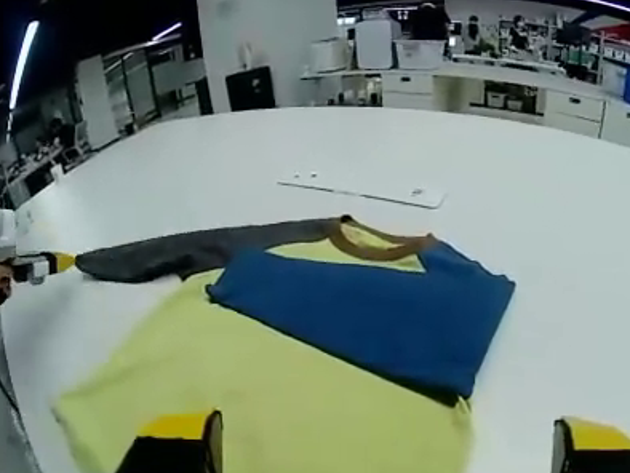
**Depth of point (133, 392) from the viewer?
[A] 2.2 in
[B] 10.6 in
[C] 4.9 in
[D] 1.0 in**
B

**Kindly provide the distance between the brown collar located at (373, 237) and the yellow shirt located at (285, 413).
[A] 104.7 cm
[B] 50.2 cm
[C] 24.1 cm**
C

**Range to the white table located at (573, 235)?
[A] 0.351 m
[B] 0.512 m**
A

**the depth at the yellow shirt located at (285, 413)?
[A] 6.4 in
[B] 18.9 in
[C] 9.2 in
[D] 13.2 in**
C

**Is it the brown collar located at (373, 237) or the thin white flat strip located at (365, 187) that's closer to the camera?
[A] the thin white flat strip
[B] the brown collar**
B

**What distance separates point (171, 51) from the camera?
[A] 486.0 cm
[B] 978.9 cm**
A

